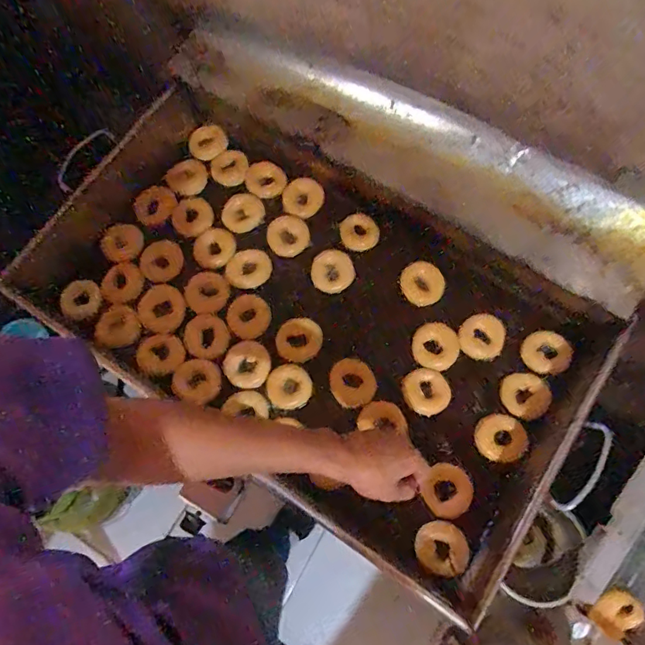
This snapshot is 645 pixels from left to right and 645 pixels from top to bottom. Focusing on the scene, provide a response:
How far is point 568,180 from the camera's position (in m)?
0.662

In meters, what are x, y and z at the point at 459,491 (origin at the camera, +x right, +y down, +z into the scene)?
(0.207, 0.254, 0.696)

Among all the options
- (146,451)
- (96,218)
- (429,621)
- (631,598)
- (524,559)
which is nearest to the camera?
(146,451)

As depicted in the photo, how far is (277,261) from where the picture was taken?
33.20 inches

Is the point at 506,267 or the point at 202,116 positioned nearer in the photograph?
the point at 506,267

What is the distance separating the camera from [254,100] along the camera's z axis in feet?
2.743

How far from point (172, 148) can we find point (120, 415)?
59.9 centimetres

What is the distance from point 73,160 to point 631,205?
87.4 centimetres

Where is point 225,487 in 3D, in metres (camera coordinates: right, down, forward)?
(-0.177, 0.301, 0.856)

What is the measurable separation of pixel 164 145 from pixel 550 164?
2.152 ft

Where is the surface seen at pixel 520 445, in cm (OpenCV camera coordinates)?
(30.4, 18.8, 70.5)

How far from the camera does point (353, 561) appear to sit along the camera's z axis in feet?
4.486

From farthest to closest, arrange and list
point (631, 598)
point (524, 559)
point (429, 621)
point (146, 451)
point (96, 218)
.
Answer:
1. point (429, 621)
2. point (524, 559)
3. point (96, 218)
4. point (631, 598)
5. point (146, 451)

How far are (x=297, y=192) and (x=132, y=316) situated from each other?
0.367 m

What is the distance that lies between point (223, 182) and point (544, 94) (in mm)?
560

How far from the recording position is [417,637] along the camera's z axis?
1.328 meters

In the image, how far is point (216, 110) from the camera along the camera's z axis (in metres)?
0.838

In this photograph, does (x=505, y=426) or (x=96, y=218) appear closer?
(x=505, y=426)

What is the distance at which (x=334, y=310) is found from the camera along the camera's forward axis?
0.818m

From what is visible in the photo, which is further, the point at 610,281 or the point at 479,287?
the point at 479,287

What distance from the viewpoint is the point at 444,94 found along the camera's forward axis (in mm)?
690

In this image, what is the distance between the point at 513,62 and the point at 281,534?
1.290 metres

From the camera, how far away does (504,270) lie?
0.755 m
